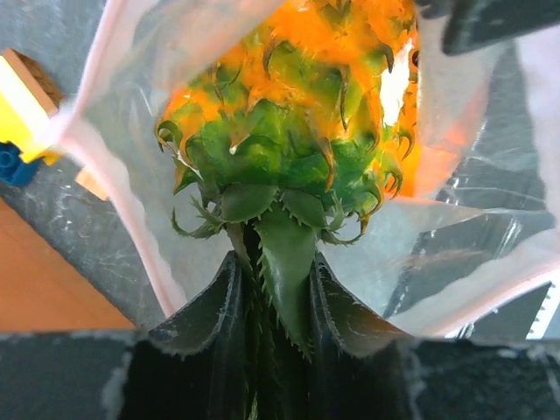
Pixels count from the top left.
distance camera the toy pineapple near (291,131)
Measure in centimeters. approximately 10.8 cm
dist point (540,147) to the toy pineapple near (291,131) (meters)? approximately 0.301 m
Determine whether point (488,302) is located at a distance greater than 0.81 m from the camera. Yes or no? no
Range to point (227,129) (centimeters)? approximately 11.2 cm
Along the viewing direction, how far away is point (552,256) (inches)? approximately 12.7 in
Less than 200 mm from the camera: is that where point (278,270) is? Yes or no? yes
